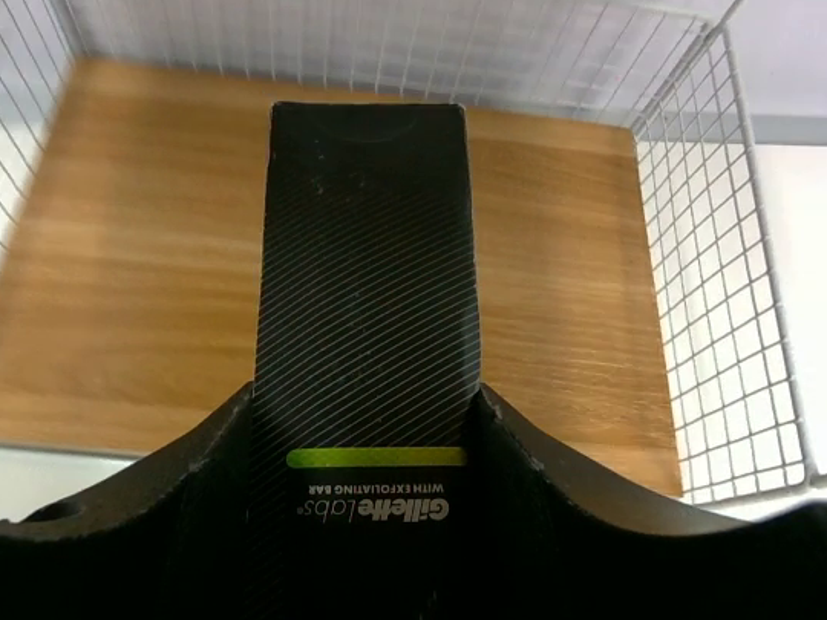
What is the depth gap between the gripper fingertips and the wooden board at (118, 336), along the approach direction only? Answer in cm. Round it. Just the number.
=> 7
Which way should the end effector shift to line up with the wooden board, left or right?
=> left
